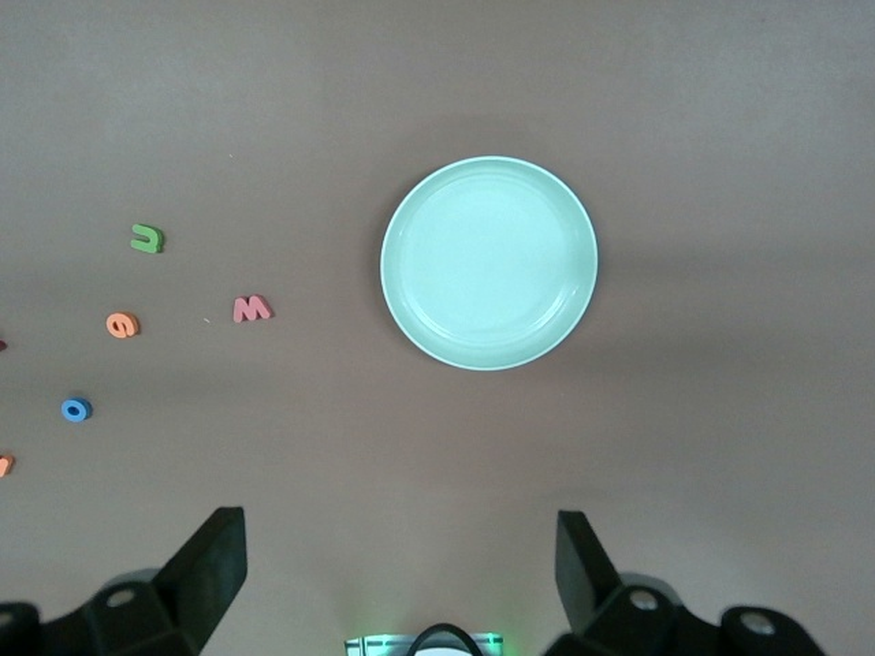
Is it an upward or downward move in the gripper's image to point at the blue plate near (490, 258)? Up
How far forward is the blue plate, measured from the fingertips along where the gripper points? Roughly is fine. Approximately 35 cm
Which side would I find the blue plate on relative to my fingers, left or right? Right
